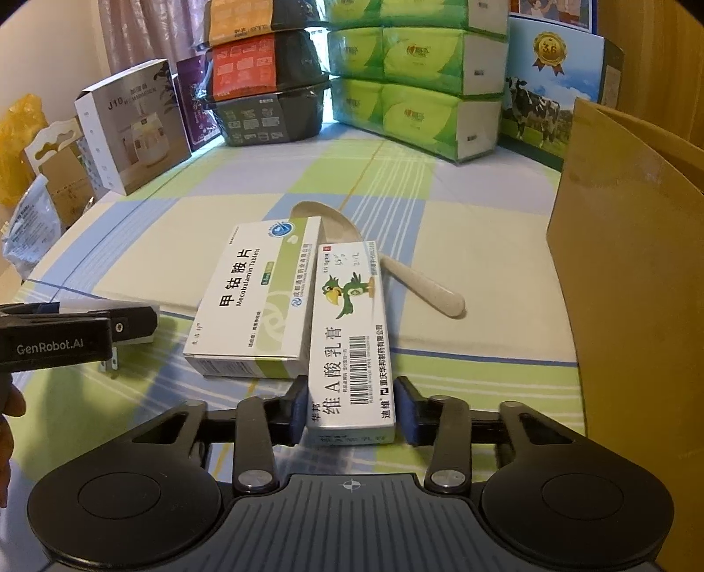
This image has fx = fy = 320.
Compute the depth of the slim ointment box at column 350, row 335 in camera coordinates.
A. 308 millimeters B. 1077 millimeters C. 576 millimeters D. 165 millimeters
D
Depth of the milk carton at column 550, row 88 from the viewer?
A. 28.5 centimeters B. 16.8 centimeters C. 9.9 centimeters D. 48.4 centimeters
A
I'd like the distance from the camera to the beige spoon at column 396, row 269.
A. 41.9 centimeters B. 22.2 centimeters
B
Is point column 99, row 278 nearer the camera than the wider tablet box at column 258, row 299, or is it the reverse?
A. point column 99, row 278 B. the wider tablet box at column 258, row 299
B
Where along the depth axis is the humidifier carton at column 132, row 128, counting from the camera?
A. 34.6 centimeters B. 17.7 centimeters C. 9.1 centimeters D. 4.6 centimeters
A
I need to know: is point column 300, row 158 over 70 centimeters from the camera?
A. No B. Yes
A
